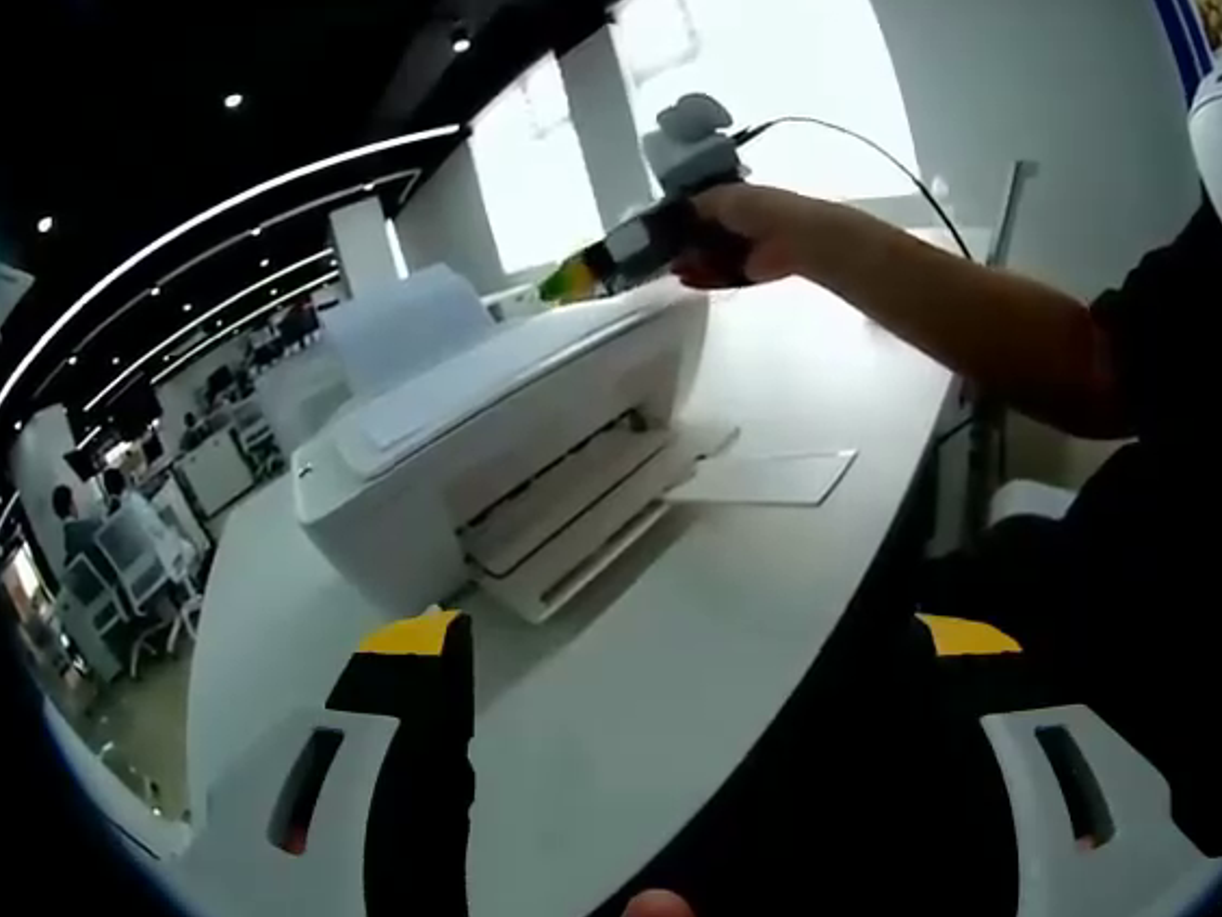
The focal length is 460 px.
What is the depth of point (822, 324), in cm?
73.6
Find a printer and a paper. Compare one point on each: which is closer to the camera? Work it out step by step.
Printer: pixel (503, 471), depth ≈ 32.3 cm
Paper: pixel (731, 478), depth ≈ 40.2 cm
Compare the depths: 32.3 < 40.2
Closer to the camera: printer
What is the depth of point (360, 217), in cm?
430.1
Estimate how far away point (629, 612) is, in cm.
28.7
